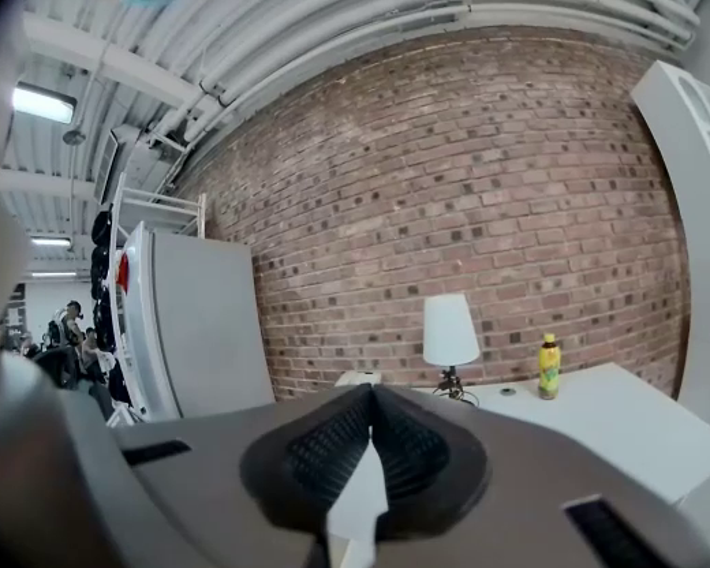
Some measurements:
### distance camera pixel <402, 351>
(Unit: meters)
0.801 meters

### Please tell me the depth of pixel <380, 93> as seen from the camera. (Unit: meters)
0.806 meters

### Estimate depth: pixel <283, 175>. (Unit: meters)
1.038 meters

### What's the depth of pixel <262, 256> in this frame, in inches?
43.4 inches

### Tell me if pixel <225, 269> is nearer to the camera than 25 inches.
no

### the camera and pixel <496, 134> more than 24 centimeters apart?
yes

